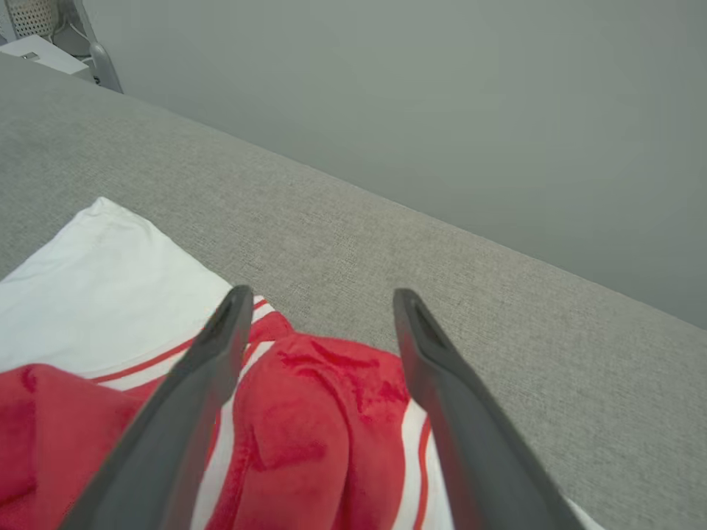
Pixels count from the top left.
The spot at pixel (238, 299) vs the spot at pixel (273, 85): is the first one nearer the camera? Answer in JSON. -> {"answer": true}
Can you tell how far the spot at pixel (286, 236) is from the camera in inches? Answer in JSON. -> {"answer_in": 9.1}
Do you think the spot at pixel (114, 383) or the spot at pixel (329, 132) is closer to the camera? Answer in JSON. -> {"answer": "spot at pixel (114, 383)"}
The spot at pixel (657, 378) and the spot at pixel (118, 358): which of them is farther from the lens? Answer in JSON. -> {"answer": "spot at pixel (657, 378)"}
